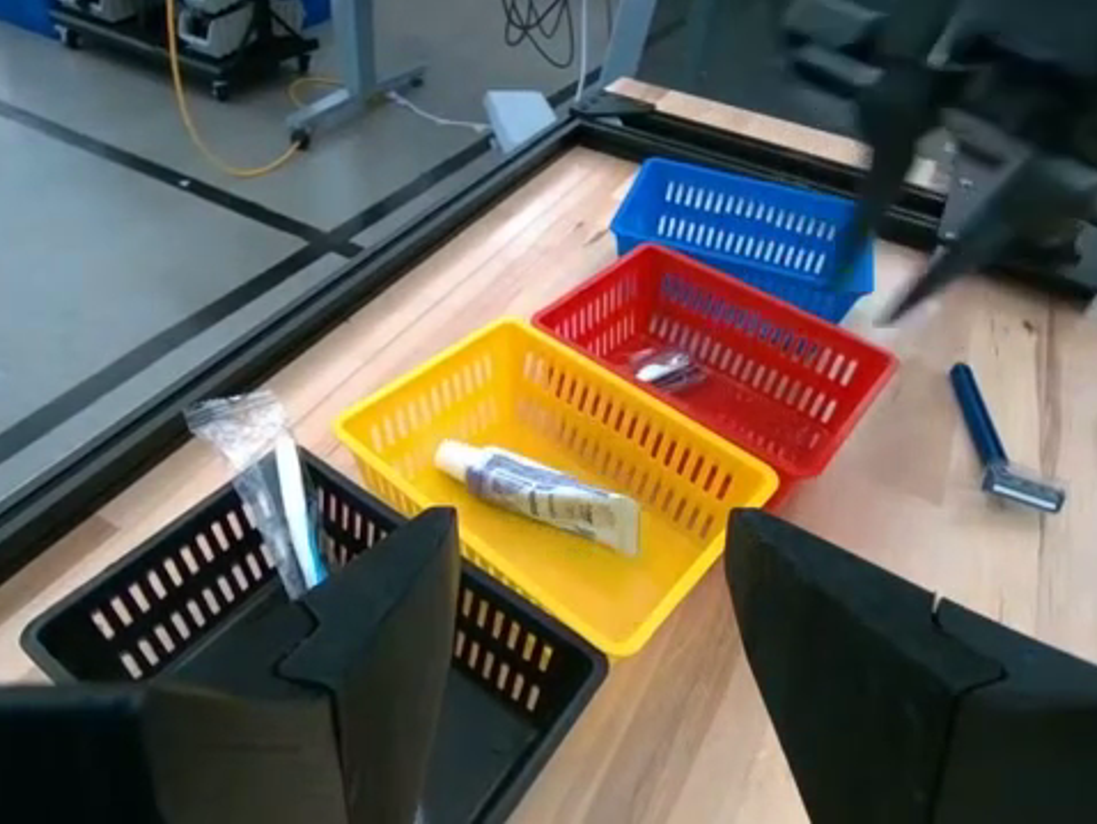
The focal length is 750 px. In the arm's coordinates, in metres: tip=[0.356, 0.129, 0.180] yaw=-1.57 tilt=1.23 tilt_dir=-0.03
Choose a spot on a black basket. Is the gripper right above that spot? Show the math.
Black basket: at (143, 616)
Where the gripper would land: below the image
Offset right in the image ~ -0.135 m
Offset up in the image ~ 0.085 m
Image right, in the arm's axes = (cos(yaw), sin(yaw)) = (cos(-1.57), sin(-1.57)) = (0.001, -1.000)
Image up, in the arm's axes = (-sin(yaw), cos(yaw)) = (1.000, 0.001)
Move = offset right * image right + offset up * image up = -0.135 * (0.001, -1.000) + 0.085 * (1.000, 0.001) = (0.085, 0.135) m
New position = tip + move = (0.356, 0.129) + (0.085, 0.135) = (0.441, 0.264) m
Length of the move = sqrt(0.085**2 + 0.135**2) = 0.160 m
Lined up (within 0.02 m)? 0.160 >= 0.02, so no
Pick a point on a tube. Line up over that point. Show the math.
Tube: at (593, 512)
Where the gripper would land: below the image
Offset right in the image ~ 0.031 m
Offset up in the image ~ 0.152 m
Image right, in the arm's axes = (cos(yaw), sin(yaw)) = (cos(-1.57), sin(-1.57)) = (0.001, -1.000)
Image up, in the arm's axes = (-sin(yaw), cos(yaw)) = (1.000, 0.001)
Move = offset right * image right + offset up * image up = 0.031 * (0.001, -1.000) + 0.152 * (1.000, 0.001) = (0.152, -0.031) m
New position = tip + move = (0.356, 0.129) + (0.152, -0.031) = (0.508, 0.098) m
Length of the move = sqrt(0.152**2 + (-0.031)**2) = 0.155 m
Lined up to begin with (within 0.02 m)? 0.155 >= 0.02, so no
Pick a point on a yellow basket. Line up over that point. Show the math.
Yellow basket: at (506, 391)
Where the gripper would land: below the image
Offset right in the image ~ -0.010 m
Offset up in the image ~ 0.227 m
Image right, in the arm's axes = (cos(yaw), sin(yaw)) = (cos(-1.57), sin(-1.57)) = (0.001, -1.000)
Image up, in the arm's axes = (-sin(yaw), cos(yaw)) = (1.000, 0.001)
Move = offset right * image right + offset up * image up = -0.010 * (0.001, -1.000) + 0.227 * (1.000, 0.001) = (0.227, 0.010) m
New position = tip + move = (0.356, 0.129) + (0.227, 0.010) = (0.583, 0.139) m
Length of the move = sqrt(0.227**2 + 0.010**2) = 0.227 m
Lined up to begin with (within 0.02 m)? 0.227 >= 0.02, so no
